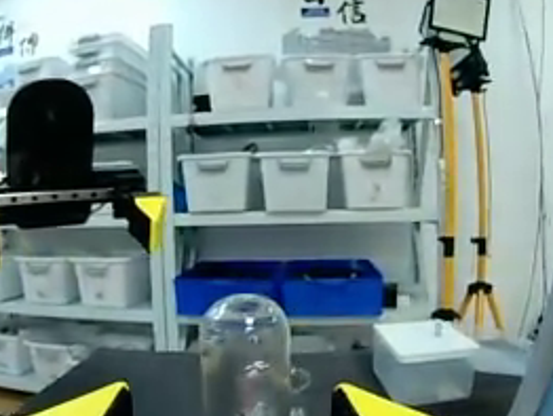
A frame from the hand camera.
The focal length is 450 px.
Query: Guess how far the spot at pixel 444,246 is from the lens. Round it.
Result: It's roughly 165cm from the lens.
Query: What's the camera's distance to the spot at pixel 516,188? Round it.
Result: 225cm.
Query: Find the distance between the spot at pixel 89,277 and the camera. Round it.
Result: Depth: 186cm.
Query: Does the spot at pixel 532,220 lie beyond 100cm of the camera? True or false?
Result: True
